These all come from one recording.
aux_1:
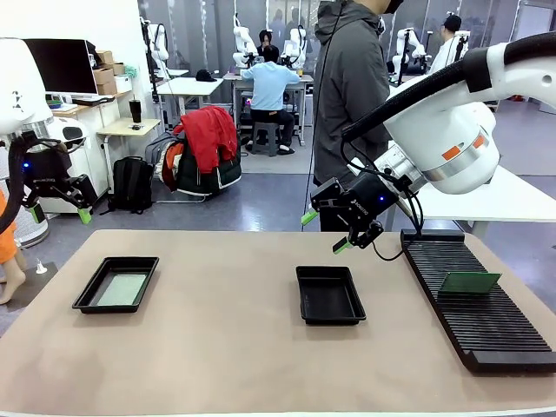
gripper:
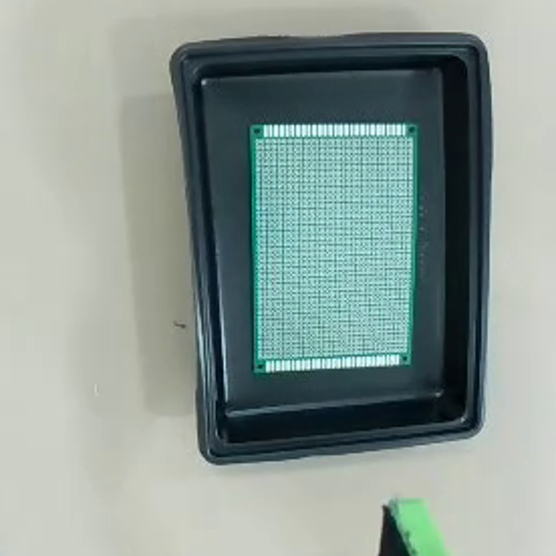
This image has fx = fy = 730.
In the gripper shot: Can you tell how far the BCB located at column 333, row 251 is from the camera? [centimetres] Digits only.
34
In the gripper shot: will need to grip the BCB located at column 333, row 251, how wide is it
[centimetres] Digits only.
8
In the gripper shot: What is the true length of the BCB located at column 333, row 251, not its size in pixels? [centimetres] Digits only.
12
